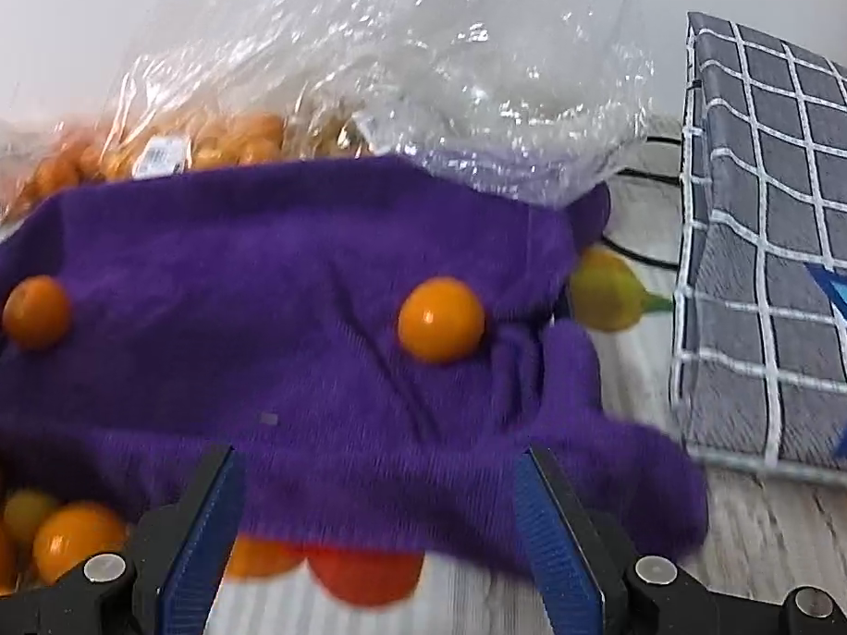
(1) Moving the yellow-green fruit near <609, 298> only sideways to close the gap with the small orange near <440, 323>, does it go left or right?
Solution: Left.
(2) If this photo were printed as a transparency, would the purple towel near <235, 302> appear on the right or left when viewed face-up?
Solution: Left.
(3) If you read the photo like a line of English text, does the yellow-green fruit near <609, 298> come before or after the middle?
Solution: After.
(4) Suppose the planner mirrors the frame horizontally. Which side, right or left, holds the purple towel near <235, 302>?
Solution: Right.
